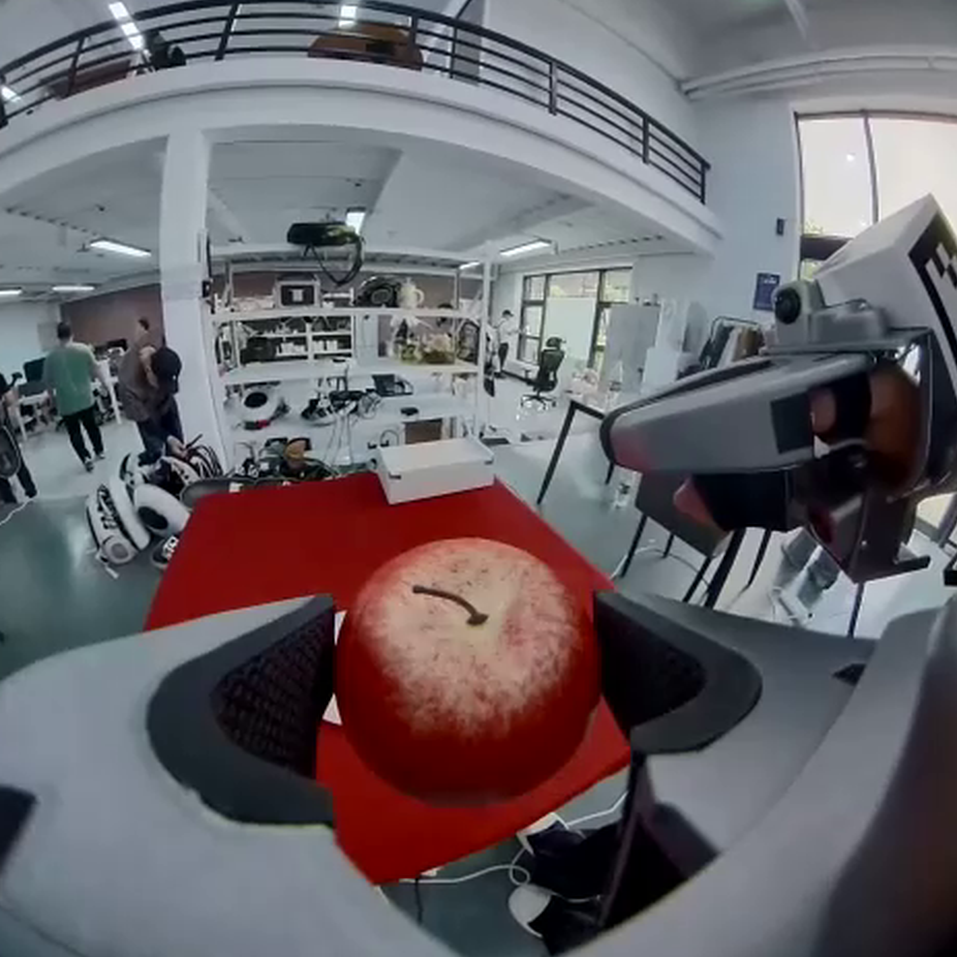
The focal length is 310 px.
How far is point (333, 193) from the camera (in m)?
2.880
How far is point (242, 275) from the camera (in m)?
4.988
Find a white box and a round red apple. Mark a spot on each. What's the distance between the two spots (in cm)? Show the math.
White box: at (435, 468), depth ≈ 64.7 cm
Round red apple: at (449, 693), depth ≈ 6.9 cm
Gap in the image plane ≈ 5.9 cm
Depth gap = 64.7 - 6.9 = 57.8 cm
Total distance = √(gap in the image plane² + depth gap²) = √(5.9² + 57.8²) = 58.1 cm
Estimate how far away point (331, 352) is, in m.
6.310
